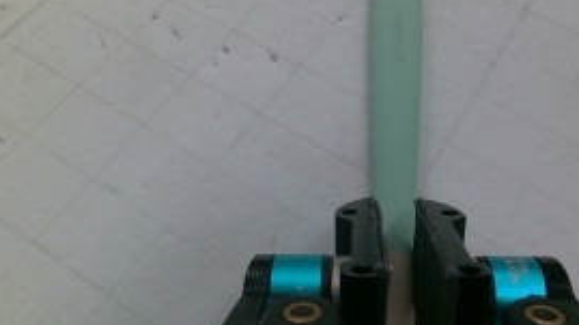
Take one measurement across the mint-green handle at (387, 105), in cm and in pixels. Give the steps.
Real size ≈ 1.3 cm
Edges: (371, 105), (418, 105)
Size in pixels = 418 − 371 = 47 px
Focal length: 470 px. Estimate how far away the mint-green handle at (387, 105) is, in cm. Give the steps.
Depth = focal length × real size / size in pixels = 470 × 1.3 / 47 = 13.0 cm
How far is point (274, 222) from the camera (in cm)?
11.6
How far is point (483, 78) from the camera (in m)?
0.136
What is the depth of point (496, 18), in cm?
14.6
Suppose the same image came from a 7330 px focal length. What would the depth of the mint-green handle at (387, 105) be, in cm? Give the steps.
Depth = focal length × real size / size in pixels = 7330 × 1.3 / 47 = 202.7 cm
